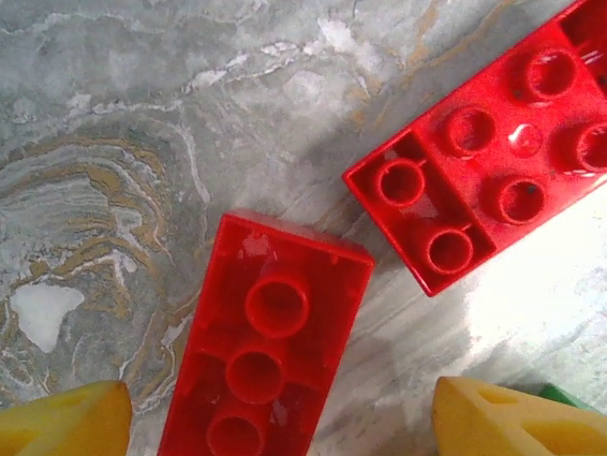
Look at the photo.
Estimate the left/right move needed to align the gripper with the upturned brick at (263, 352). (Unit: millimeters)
3 mm to the left.
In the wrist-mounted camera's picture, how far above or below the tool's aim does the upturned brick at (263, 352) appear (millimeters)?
13 mm up.
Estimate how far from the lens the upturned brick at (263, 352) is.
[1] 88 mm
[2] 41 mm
[1]
